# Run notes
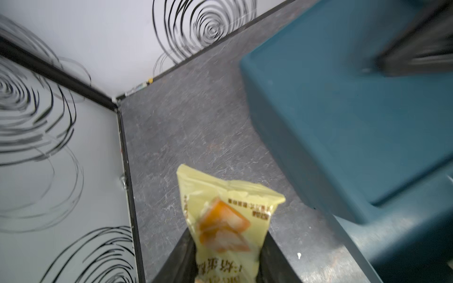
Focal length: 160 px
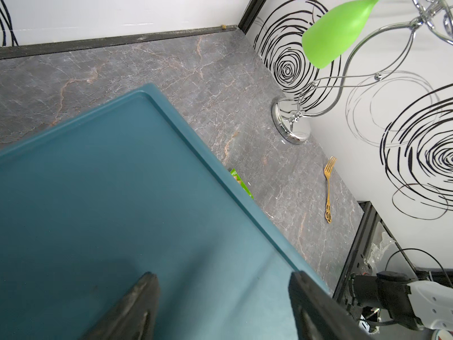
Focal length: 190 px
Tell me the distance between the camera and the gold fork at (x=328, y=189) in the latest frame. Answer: 584 millimetres.
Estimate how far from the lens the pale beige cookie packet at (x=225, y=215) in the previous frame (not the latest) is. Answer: 74 millimetres.
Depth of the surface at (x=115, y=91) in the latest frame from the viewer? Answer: 356 millimetres.
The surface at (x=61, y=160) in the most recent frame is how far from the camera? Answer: 95 millimetres.
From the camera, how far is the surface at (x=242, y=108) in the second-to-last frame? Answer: 429 millimetres.
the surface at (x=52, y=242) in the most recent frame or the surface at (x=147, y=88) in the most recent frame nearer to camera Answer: The surface at (x=52, y=242) in the most recent frame.
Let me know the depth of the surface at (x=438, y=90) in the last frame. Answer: 466 millimetres.
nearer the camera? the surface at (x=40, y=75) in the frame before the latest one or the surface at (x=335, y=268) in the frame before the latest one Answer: The surface at (x=335, y=268) in the frame before the latest one.
